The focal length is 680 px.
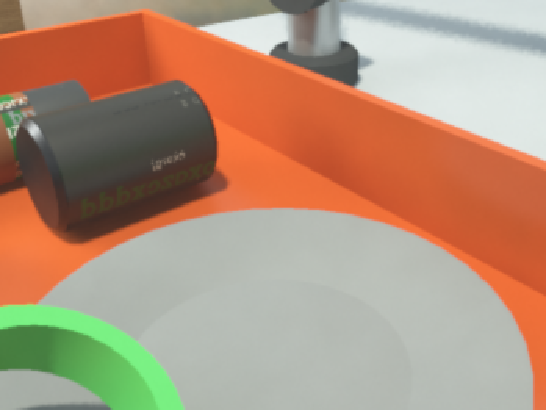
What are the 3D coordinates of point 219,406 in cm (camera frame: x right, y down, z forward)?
(-2.2, 8.6, 30.3)

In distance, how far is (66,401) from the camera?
30.2 centimetres

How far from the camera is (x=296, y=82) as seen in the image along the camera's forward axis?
1.568 ft

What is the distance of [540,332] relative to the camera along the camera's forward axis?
1.107ft

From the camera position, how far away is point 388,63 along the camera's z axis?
717 millimetres

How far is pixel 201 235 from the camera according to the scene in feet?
1.31

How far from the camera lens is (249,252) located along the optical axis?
1.286 ft

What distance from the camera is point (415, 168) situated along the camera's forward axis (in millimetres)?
409

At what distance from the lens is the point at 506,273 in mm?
379

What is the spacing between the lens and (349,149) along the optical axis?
0.46 m
